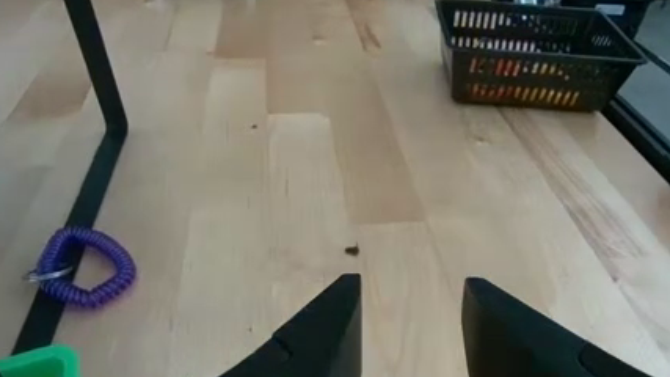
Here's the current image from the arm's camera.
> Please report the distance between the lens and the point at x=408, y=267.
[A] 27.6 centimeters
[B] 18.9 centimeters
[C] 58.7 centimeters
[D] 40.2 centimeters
A
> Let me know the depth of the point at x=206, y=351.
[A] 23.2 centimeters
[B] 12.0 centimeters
A
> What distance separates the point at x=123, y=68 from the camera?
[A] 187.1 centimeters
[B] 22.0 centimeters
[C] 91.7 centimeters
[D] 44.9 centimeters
D
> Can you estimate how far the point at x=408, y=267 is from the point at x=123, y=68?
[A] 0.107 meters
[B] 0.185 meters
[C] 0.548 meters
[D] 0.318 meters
D
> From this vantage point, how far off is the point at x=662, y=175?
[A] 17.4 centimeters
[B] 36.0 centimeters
B
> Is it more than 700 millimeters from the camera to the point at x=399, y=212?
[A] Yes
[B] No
B
